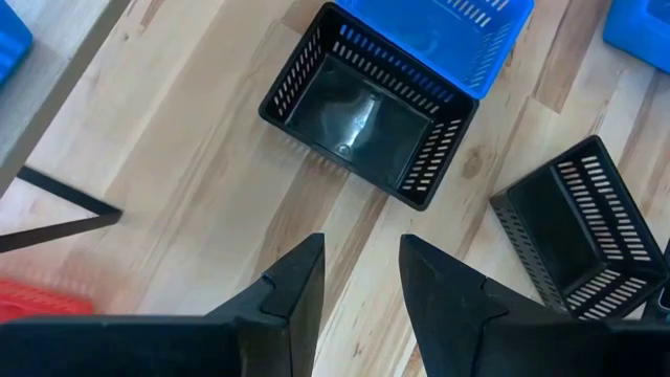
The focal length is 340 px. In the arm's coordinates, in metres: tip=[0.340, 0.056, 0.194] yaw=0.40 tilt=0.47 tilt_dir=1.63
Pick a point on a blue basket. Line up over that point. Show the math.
Blue basket: pixel (456, 32)
Where the gripper would land: (312, 233)
Error right in the picture ≈ 0.150 m
Error up in the picture ≈ 0.207 m
Picture right, in the arm's axes = (cos(yaw), sin(yaw)) = (cos(0.40), sin(0.40)) = (0.921, 0.389)
Picture up, in the arm's axes = (-sin(yaw), cos(yaw)) = (-0.389, 0.921)
Move = error right × picture right + error up × picture up = 0.150 × (0.921, 0.389) + 0.207 × (-0.389, 0.921) = (0.058, 0.249) m
Target = tip + move = (0.340, 0.056) + (0.058, 0.249) = (0.398, 0.305) m
Distance to move = √(0.058² + 0.249²) = 0.256 m
Lined up before moving (within 0.02 m)? 0.256 ≥ 0.02, so no
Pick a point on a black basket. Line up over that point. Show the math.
Black basket: pixel (357, 100)
Where the gripper would land: (312, 233)
Error right in the picture ≈ 0.044 m
Error up in the picture ≈ 0.129 m
Picture right, in the arm's axes = (cos(yaw), sin(yaw)) = (cos(0.40), sin(0.40)) = (0.921, 0.389)
Picture up, in the arm's axes = (-sin(yaw), cos(yaw)) = (-0.389, 0.921)
Move = error right × picture right + error up × picture up = 0.044 × (0.921, 0.389) + 0.129 × (-0.389, 0.921) = (-0.010, 0.136) m
Target = tip + move = (0.340, 0.056) + (-0.010, 0.136) = (0.330, 0.192) m
Distance to move = √((-0.010)² + 0.136²) = 0.136 m
Lined up before moving (within 0.02 m)? 0.136 ≥ 0.02, so no
